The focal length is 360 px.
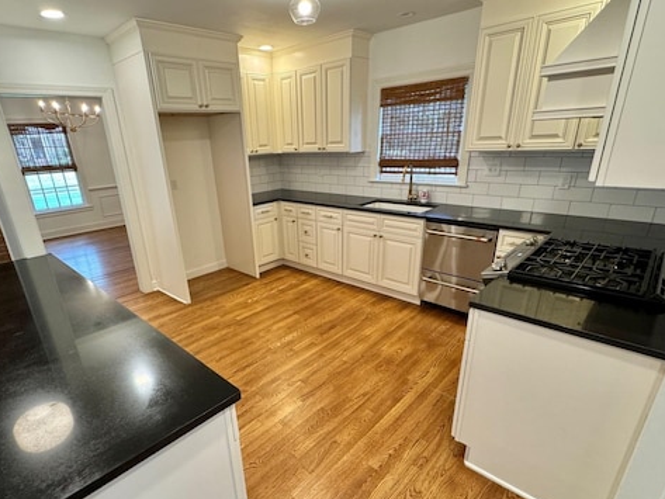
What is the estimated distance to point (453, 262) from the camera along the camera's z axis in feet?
10.2

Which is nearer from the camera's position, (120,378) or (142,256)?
(120,378)

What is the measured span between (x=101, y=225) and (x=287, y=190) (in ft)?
14.5

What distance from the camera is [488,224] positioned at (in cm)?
282

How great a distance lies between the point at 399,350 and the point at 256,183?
2854 millimetres

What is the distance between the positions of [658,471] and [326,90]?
362 centimetres

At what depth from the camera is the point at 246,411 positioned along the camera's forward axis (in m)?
2.06

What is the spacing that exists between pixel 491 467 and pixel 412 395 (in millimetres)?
606

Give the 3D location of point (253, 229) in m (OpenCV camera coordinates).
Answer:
(-0.91, -0.20, 4.00)

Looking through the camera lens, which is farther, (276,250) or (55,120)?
(55,120)

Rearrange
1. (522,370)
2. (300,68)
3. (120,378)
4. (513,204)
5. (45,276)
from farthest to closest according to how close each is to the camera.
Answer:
(300,68), (513,204), (45,276), (522,370), (120,378)

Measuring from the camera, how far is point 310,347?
2.74m

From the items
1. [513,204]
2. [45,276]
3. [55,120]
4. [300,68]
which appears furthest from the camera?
[55,120]

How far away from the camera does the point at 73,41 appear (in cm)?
299

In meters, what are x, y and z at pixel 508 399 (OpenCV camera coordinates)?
(0.73, 0.65, 1.56)

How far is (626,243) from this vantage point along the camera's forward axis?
7.55 feet

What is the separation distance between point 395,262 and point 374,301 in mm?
450

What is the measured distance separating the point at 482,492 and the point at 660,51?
1730 mm

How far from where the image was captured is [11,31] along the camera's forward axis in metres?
2.66

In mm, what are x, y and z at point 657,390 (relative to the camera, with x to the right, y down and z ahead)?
(1030, 461, 1235)

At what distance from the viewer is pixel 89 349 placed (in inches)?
43.2

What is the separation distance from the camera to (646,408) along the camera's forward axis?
1.27 meters

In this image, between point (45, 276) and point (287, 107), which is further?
point (287, 107)
